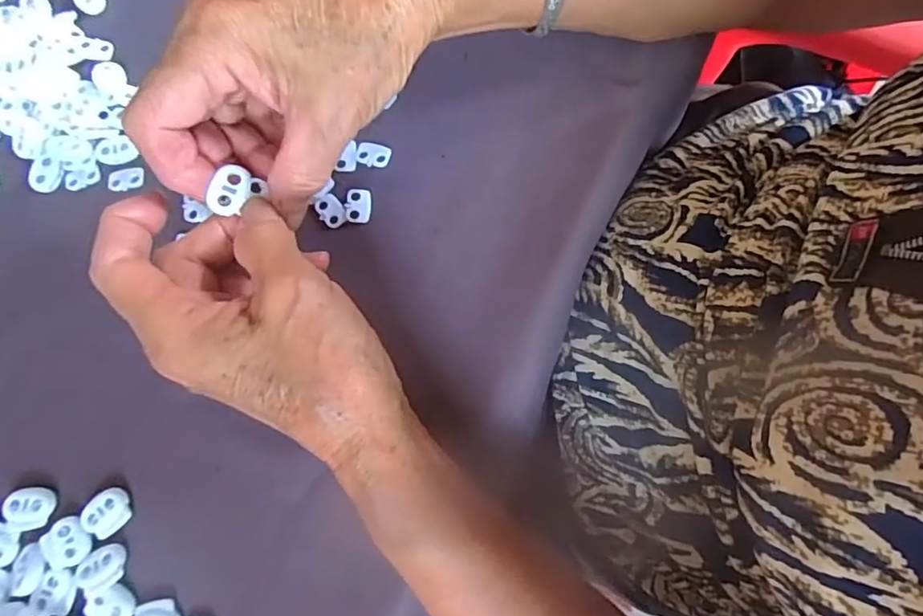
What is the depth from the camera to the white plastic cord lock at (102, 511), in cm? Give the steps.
Opposite edges: (87, 533), (127, 493)
Physical size across the line of sight ≈ 2.7 cm
Apparent size = √((127 − 87)² + (533 − 493)²) = 57 px
Focal length ≈ 560 px
Distance = focal length × physical size / apparent size = 560 × 2.7 / 57 = 26.5 cm
